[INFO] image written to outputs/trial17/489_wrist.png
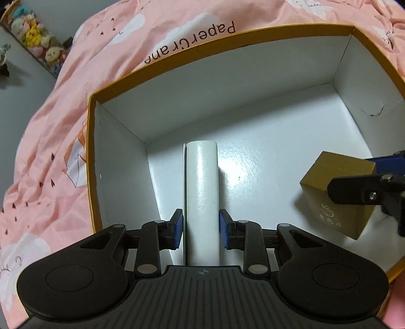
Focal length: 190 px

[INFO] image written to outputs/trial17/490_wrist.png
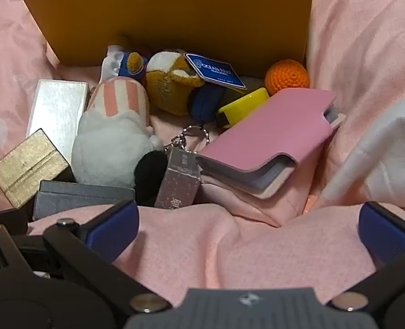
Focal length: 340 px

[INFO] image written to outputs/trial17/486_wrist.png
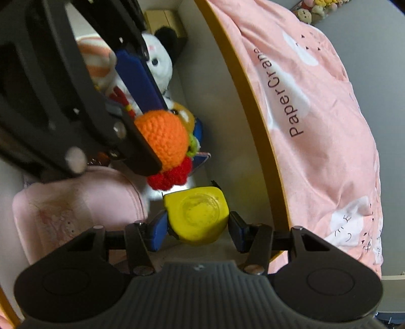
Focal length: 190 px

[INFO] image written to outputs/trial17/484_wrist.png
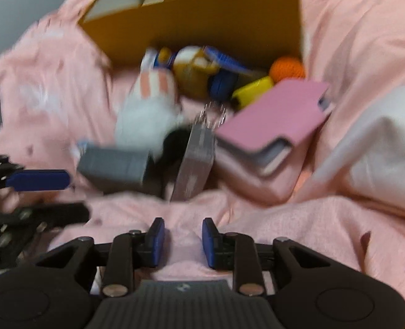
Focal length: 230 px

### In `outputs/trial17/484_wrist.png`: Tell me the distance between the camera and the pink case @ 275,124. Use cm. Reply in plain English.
Maybe 18.0 centimeters.

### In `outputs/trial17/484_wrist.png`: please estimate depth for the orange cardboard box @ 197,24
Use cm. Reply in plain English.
That's 23.6 centimeters.

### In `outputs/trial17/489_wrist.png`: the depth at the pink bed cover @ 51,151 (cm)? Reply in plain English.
About 26.4 centimeters from the camera.

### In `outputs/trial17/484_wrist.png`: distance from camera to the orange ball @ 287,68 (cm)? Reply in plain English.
It's roughly 23.0 centimeters from the lens.

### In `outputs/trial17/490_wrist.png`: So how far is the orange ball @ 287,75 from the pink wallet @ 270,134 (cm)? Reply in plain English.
Just about 8.5 centimeters.

